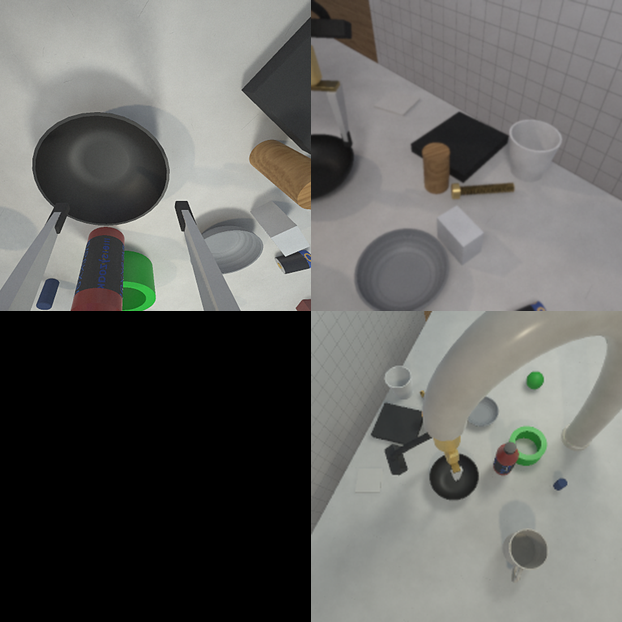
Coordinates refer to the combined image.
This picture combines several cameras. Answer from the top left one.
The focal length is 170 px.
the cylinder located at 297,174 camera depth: 0.175 m
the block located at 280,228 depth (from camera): 0.244 m
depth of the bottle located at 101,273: 0.205 m
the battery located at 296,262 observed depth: 0.326 m
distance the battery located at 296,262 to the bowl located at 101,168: 0.364 m
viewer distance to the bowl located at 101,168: 0.209 m
